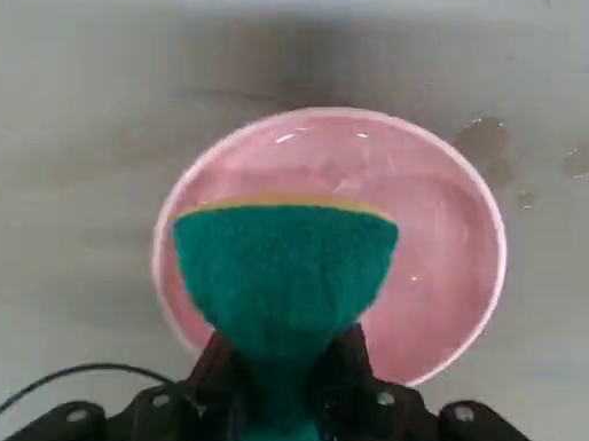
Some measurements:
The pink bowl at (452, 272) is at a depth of 0.199 metres.
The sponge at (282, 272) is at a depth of 0.121 metres.
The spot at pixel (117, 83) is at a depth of 0.197 metres.
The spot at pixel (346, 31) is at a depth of 0.184 metres.
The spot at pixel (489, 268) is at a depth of 0.179 metres.
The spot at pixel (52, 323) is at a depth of 0.259 metres.
